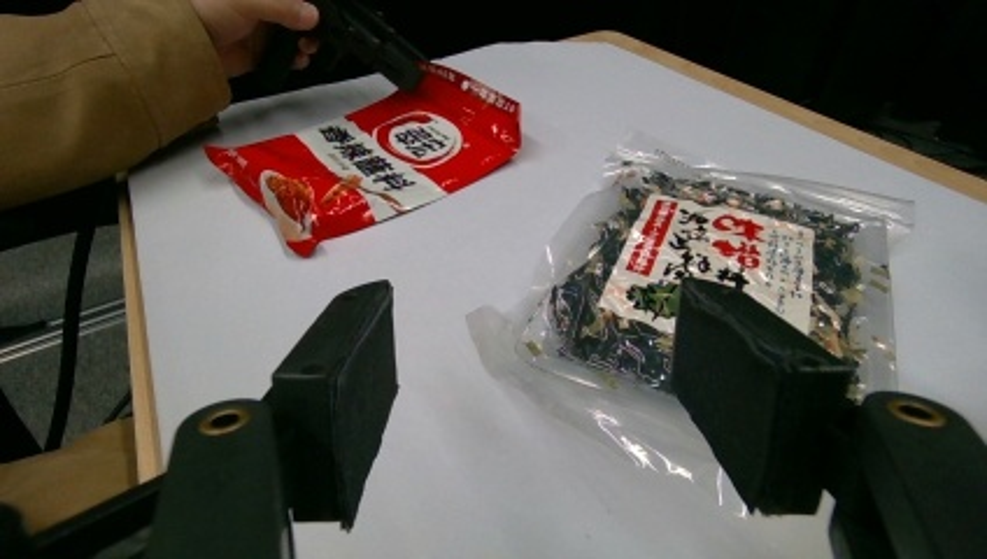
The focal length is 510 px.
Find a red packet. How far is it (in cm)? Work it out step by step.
Position in the image: (341, 175)
Edge pixels: (253, 201), (518, 104)
Apparent span = sqrt((518 - 253)^2 + (201 - 104)^2) = 282 px
Real span: about 21.3 cm
Distance = focal length * real span / apparent span = 510 * 21.3 / 282 = 38.5 cm
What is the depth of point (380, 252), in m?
0.32
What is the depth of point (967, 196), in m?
0.36
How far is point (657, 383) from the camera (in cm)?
23.1
